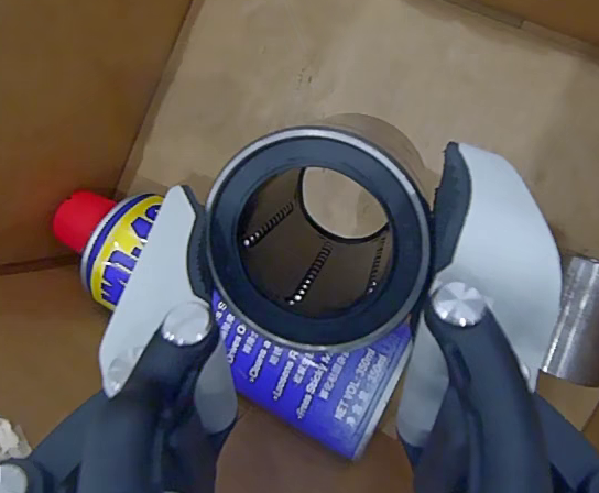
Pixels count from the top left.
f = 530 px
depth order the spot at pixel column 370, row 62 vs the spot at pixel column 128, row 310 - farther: the spot at pixel column 370, row 62
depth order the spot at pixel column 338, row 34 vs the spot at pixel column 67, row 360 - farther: the spot at pixel column 338, row 34
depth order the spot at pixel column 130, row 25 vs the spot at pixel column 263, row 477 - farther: the spot at pixel column 130, row 25
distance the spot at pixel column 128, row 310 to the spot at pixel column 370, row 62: 207 mm
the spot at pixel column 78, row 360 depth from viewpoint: 233 mm
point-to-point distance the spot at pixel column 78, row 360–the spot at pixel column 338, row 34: 198 mm
